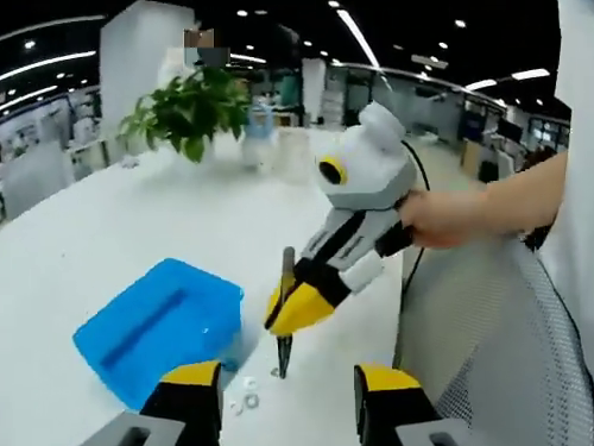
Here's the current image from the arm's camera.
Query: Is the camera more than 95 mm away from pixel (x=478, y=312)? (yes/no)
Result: Yes.
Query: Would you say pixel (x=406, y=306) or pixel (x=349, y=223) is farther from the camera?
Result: Pixel (x=406, y=306).
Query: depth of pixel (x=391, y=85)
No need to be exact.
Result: 4191 mm.
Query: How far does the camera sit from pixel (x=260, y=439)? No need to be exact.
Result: 154 mm.
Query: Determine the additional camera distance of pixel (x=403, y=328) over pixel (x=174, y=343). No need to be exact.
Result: 64 mm.
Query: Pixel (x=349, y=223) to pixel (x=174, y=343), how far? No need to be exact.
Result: 227 mm.
